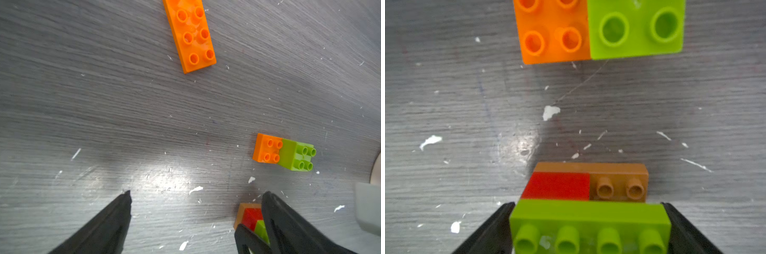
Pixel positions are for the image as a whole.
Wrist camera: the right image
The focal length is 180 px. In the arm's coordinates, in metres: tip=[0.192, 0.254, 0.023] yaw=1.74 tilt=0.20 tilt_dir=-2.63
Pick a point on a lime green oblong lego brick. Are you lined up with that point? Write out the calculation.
Lime green oblong lego brick: at (590, 236)
Where the gripper would land: (593, 210)
Gap right in the image ≈ 0.000 m
Gap up in the image ≈ 0.010 m, ignoring height (the point only appears below the landing spot because of the viewpoint)
Image right, in the arm's axes = (cos(yaw), sin(yaw)) = (cos(1.74), sin(1.74)) = (-0.168, 0.986)
Image up, in the arm's axes = (-sin(yaw), cos(yaw)) = (-0.986, -0.168)
Move = gap right · image right + gap up · image up = 0.000 · (-0.168, 0.986) + 0.010 · (-0.986, -0.168) = (-0.010, -0.002) m
Goal = tip + move = (0.192, 0.254) + (-0.010, -0.002) = (0.182, 0.252) m
Length of the move = √((-0.010)² + (-0.002)²) = 0.010 m
Lined up (within 0.02 m)? 0.010 < 0.02, so yes
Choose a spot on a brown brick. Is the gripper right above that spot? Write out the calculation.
Brown brick: at (619, 183)
Where the gripper would land: (593, 210)
Gap right in the image ≈ 0.014 m
Gap up in the image ≈ 0.014 m
Image right, in the arm's axes = (cos(yaw), sin(yaw)) = (cos(1.74), sin(1.74)) = (-0.168, 0.986)
Image up, in the arm's axes = (-sin(yaw), cos(yaw)) = (-0.986, -0.168)
Move = gap right · image right + gap up · image up = 0.014 · (-0.168, 0.986) + 0.014 · (-0.986, -0.168) = (-0.016, 0.011) m
Goal = tip + move = (0.192, 0.254) + (-0.016, 0.011) = (0.176, 0.265) m
Length of the move = √((-0.016)² + 0.011²) = 0.019 m
Lined up (within 0.02 m)? 0.019 < 0.02, so yes
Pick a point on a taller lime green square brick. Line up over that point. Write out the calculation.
Taller lime green square brick: at (636, 4)
Where the gripper would land: (593, 210)
Gap right in the image ≈ 0.013 m
Gap up in the image ≈ 0.089 m
Image right, in the arm's axes = (cos(yaw), sin(yaw)) = (cos(1.74), sin(1.74)) = (-0.168, 0.986)
Image up, in the arm's axes = (-sin(yaw), cos(yaw)) = (-0.986, -0.168)
Move = gap right · image right + gap up · image up = 0.013 · (-0.168, 0.986) + 0.089 · (-0.986, -0.168) = (-0.090, -0.002) m
Goal = tip + move = (0.192, 0.254) + (-0.090, -0.002) = (0.102, 0.252) m
Length of the move = √((-0.090)² + (-0.002)²) = 0.090 m
Lined up already (within 0.02 m)? 0.090 ≥ 0.02, so no
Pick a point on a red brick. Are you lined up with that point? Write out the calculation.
Red brick: at (557, 186)
Where the gripper would land: (593, 210)
Gap right in the image ≈ -0.017 m
Gap up in the image ≈ 0.018 m
Image right, in the arm's axes = (cos(yaw), sin(yaw)) = (cos(1.74), sin(1.74)) = (-0.168, 0.986)
Image up, in the arm's axes = (-sin(yaw), cos(yaw)) = (-0.986, -0.168)
Move = gap right · image right + gap up · image up = -0.017 · (-0.168, 0.986) + 0.018 · (-0.986, -0.168) = (-0.015, -0.020) m
Goal = tip + move = (0.192, 0.254) + (-0.015, -0.020) = (0.177, 0.234) m
Length of the move = √((-0.015)² + (-0.020)²) = 0.025 m
Lined up (within 0.02 m)? 0.025 ≥ 0.02, so no
